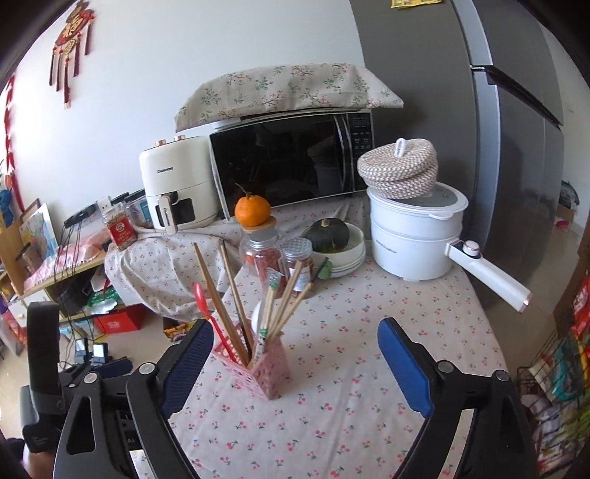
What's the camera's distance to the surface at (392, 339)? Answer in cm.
Somewhere near 9.1 cm.
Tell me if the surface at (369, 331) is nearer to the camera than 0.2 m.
No
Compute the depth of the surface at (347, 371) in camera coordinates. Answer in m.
0.323 m or so.
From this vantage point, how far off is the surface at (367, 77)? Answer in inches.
Approximately 17.3 in.
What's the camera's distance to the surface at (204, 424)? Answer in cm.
It's about 26.1 cm away.
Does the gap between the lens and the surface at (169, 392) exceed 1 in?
Yes
